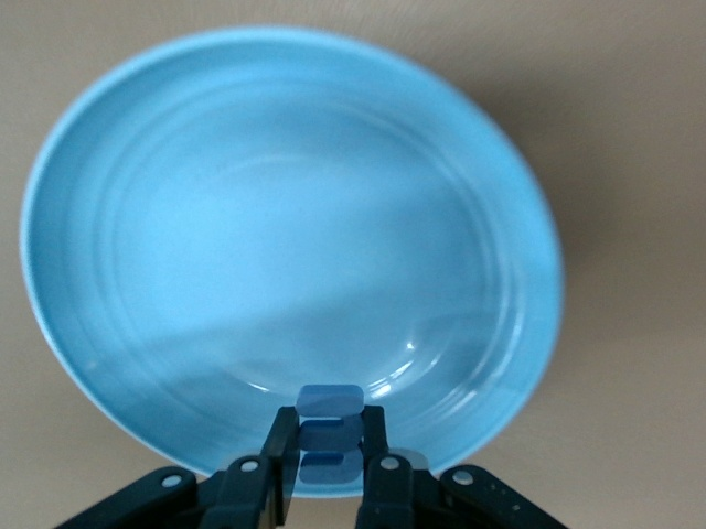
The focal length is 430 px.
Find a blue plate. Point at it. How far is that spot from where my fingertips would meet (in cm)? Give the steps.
Where the fingertips would meet: at (329, 430), depth ~ 16.4 cm
Blue plate: at (67, 164), depth ~ 14.2 cm
Ahead = object depth - fingertip depth = 14.2 - 16.4 = -2.2 cm
Right of the fingertips ~ -8.6 cm
Down from the fingertips ~ -9.7 cm
Total distance = sqrt(ahead**2 + right**2 + down**2) = sqrt((-2.2)**2 + (-8.6)**2 + (-9.7)**2) = 13.1 cm
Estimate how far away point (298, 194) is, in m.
0.16
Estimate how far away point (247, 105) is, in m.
0.14
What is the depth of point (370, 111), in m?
0.14
